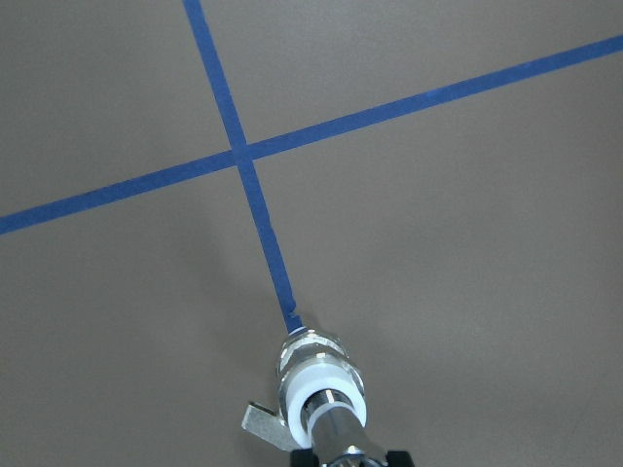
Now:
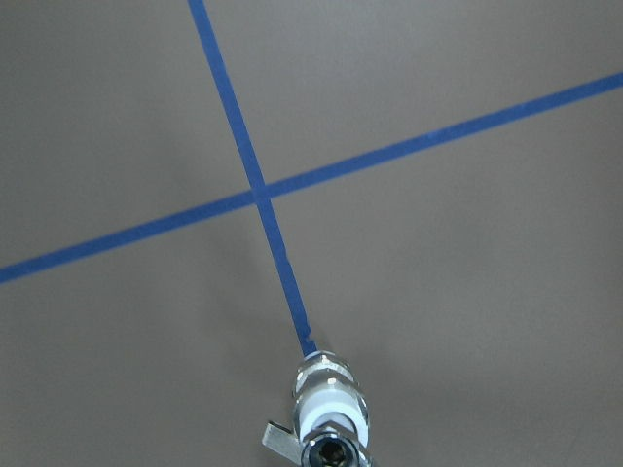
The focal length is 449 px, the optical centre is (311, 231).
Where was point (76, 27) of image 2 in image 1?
out of view
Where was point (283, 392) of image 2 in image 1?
[266, 373]
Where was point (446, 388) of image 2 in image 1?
[442, 368]
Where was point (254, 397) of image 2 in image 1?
[234, 378]
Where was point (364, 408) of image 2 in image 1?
[360, 384]
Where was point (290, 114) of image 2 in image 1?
[276, 67]
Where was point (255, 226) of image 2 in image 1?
[236, 190]
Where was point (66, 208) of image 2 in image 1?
[23, 167]
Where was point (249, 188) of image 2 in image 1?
[229, 148]
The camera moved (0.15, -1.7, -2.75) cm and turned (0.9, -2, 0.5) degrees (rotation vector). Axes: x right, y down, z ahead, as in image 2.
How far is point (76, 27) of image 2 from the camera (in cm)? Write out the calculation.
Same point in image 1: out of view, so can't triangulate
Depth by eye: about 30.3 cm
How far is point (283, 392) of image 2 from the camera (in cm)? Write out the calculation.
Same point in image 1: (266, 373)
Lens distortion: small
With the camera's turn undone = (266, 373) rotated by (-0.9, 2, -0.5) degrees = (283, 381)
Disparity in y = 381 - 392 = -11 px
Pixels from centre = 381 - 231 = 150 px
Depth = (focal length * move down - pixels from centre * move ahead) / disparity = (449 * (-1.7) - 150 * (-2.75)) / (-11) = (-763.3 - (-412.5)) / (-11) = -350.8 / (-11) = 31.9 cm
